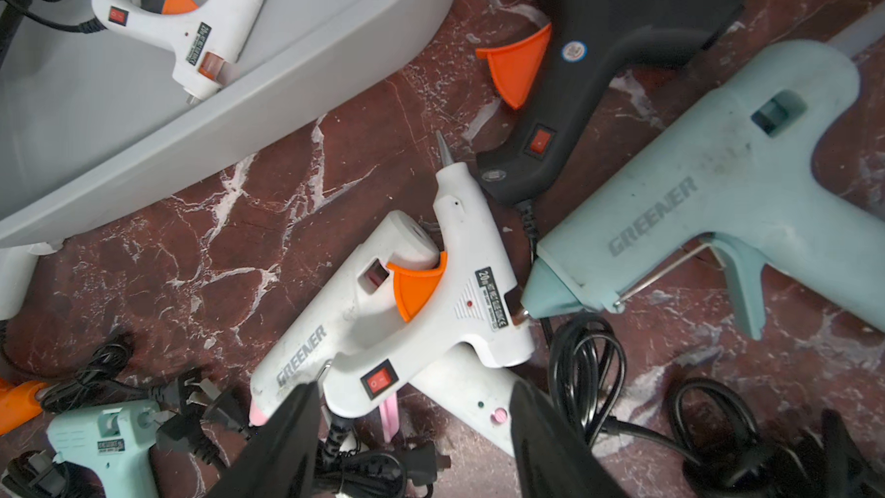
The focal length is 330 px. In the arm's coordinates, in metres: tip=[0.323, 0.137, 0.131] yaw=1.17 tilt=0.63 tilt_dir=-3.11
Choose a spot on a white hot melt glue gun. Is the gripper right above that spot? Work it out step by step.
White hot melt glue gun: pixel (188, 30)
Where the gripper would land: (457, 335)
Error right in the image ~ -0.197 m
Error up in the image ~ 0.187 m
Image right, in the arm's axes = (cos(yaw), sin(yaw)) = (cos(1.17), sin(1.17)) = (0.390, 0.921)
Image up, in the arm's axes = (-sin(yaw), cos(yaw)) = (-0.921, 0.390)
Move = error right * image right + error up * image up = -0.197 * (0.390, 0.921) + 0.187 * (-0.921, 0.390) = (-0.249, -0.109) m
Target = tip + move = (0.323, 0.137) + (-0.249, -0.109) = (0.074, 0.028) m
Distance to move = sqrt((-0.249)**2 + (-0.109)**2) = 0.272 m
Lined up (within 0.02 m)? 0.272 >= 0.02, so no
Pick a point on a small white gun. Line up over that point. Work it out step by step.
Small white gun: pixel (449, 310)
Where the gripper would land: (457, 335)
Error right in the image ~ -0.004 m
Error up in the image ~ 0.011 m
Image right, in the arm's axes = (cos(yaw), sin(yaw)) = (cos(1.17), sin(1.17)) = (0.390, 0.921)
Image up, in the arm's axes = (-sin(yaw), cos(yaw)) = (-0.921, 0.390)
Move = error right * image right + error up * image up = -0.004 * (0.390, 0.921) + 0.011 * (-0.921, 0.390) = (-0.012, 0.001) m
Target = tip + move = (0.323, 0.137) + (-0.012, 0.001) = (0.311, 0.138) m
Distance to move = sqrt((-0.012)**2 + 0.001**2) = 0.012 m
Lined up before moving (within 0.02 m)? 0.012 < 0.02, so yes
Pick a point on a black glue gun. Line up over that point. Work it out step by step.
Black glue gun: pixel (607, 24)
Where the gripper would land: (457, 335)
Error right in the image ~ 0.075 m
Error up in the image ~ 0.144 m
Image right, in the arm's axes = (cos(yaw), sin(yaw)) = (cos(1.17), sin(1.17)) = (0.390, 0.921)
Image up, in the arm's axes = (-sin(yaw), cos(yaw)) = (-0.921, 0.390)
Move = error right * image right + error up * image up = 0.075 * (0.390, 0.921) + 0.144 * (-0.921, 0.390) = (-0.103, 0.125) m
Target = tip + move = (0.323, 0.137) + (-0.103, 0.125) = (0.220, 0.262) m
Distance to move = sqrt((-0.103)**2 + 0.125**2) = 0.162 m
Lined up before moving (within 0.02 m)? 0.162 >= 0.02, so no
